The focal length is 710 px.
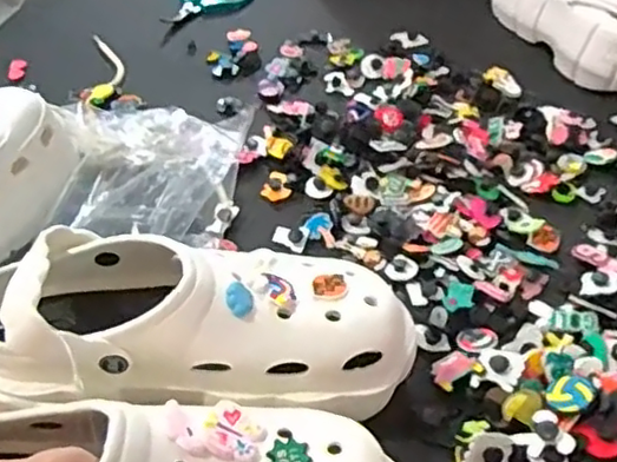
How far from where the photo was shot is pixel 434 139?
630 mm

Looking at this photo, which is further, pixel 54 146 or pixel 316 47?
pixel 316 47

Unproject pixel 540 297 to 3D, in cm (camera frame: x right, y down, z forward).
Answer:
(16.6, 4.9, 53.4)

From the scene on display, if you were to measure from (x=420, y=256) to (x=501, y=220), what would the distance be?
0.263ft

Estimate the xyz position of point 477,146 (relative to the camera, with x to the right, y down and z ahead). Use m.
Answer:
(0.139, -0.069, 0.626)

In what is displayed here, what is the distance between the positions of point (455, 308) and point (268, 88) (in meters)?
0.31

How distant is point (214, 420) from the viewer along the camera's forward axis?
0.33 m

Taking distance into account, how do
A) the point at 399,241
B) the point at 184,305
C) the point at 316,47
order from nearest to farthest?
the point at 184,305 → the point at 399,241 → the point at 316,47

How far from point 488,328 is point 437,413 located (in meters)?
0.08

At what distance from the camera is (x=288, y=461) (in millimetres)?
324

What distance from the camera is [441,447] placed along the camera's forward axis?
441mm

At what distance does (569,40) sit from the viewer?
75.7 centimetres

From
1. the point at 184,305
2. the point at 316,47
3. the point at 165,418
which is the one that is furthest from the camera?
the point at 316,47

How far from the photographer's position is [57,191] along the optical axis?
20.95 inches

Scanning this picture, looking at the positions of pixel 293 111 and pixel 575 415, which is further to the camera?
pixel 293 111

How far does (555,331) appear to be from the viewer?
49.4 cm

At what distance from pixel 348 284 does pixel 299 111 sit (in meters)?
0.29

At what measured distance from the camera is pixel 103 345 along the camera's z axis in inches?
14.24

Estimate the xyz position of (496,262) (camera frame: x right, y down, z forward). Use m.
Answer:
(0.138, 0.025, 0.550)

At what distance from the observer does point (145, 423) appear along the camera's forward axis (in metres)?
0.30

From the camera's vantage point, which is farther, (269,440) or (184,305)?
(184,305)

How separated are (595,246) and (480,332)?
0.480 ft

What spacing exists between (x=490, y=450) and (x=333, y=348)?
0.11 metres
